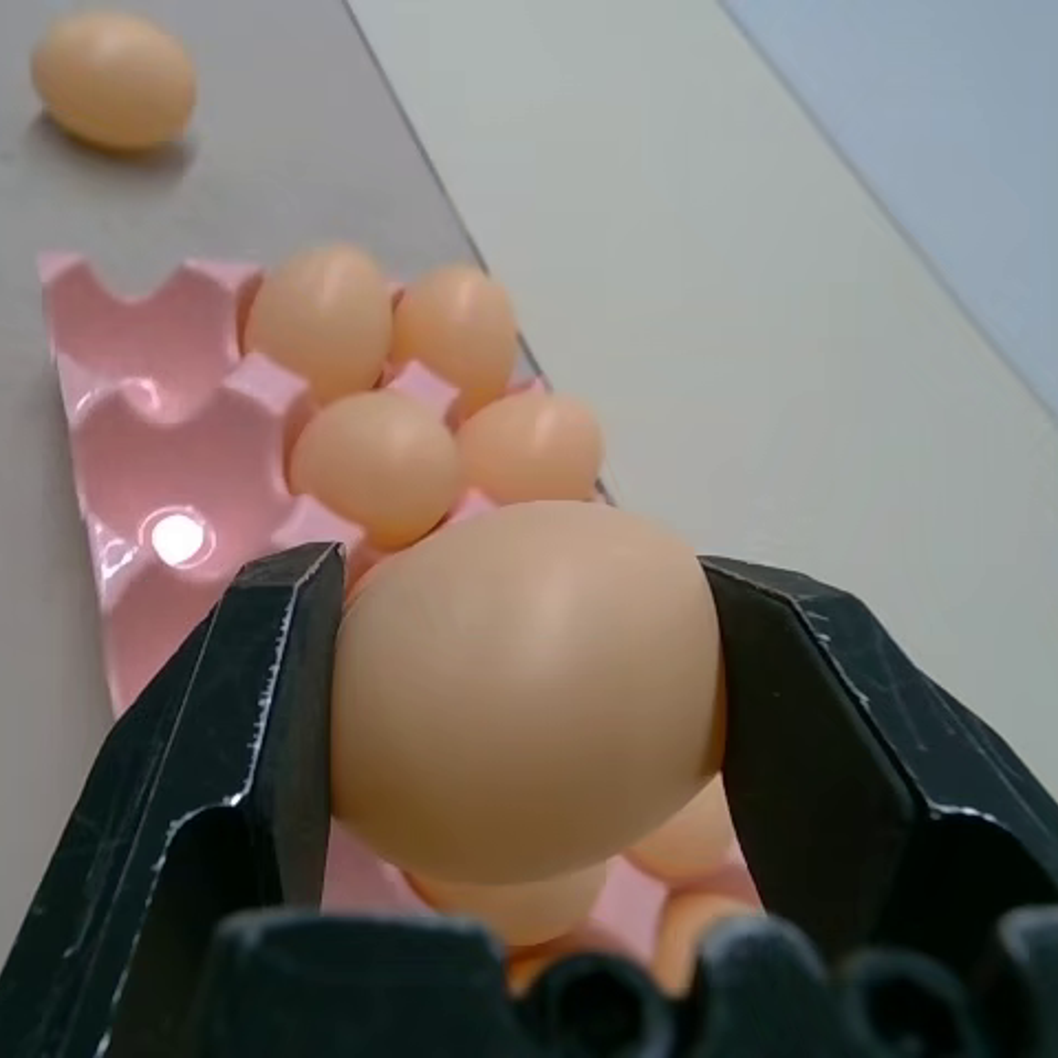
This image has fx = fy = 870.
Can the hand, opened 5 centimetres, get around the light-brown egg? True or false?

true

